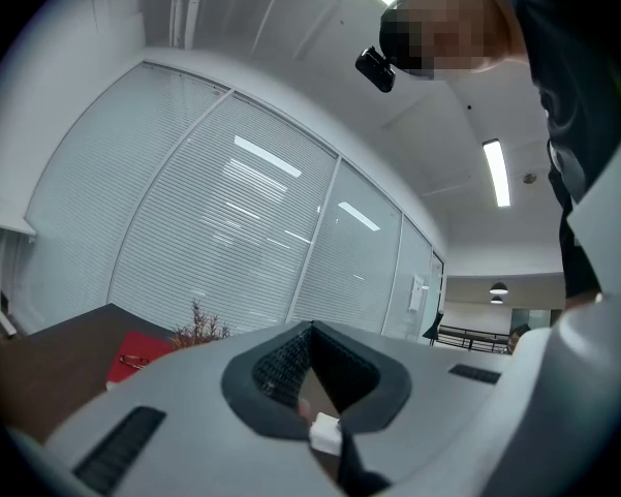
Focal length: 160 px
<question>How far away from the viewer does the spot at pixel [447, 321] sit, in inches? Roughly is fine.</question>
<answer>149 in.</answer>
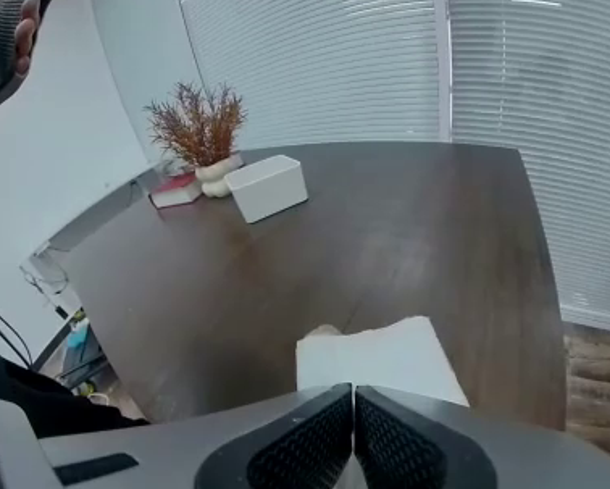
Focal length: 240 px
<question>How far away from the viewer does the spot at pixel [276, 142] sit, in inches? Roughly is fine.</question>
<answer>44 in.</answer>
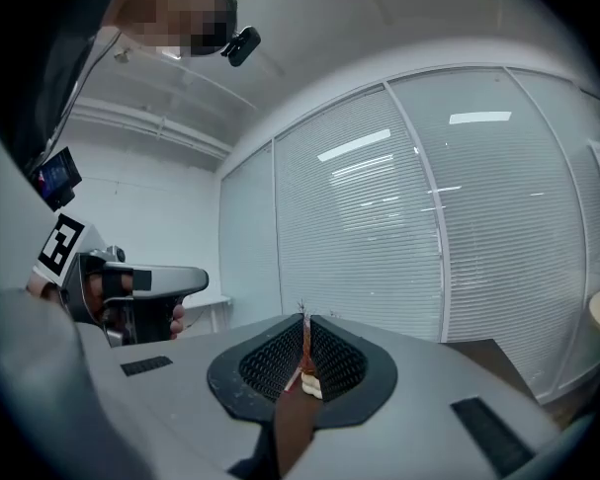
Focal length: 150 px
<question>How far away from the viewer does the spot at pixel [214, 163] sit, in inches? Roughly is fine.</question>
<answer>85 in.</answer>
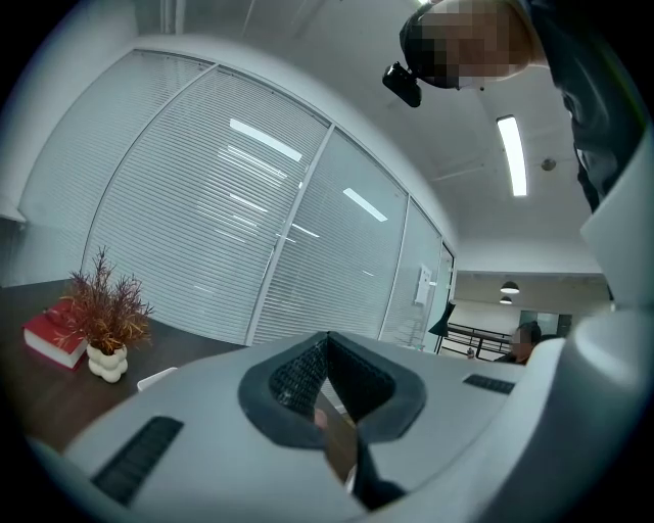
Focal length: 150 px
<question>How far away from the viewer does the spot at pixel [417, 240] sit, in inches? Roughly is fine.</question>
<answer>67 in.</answer>
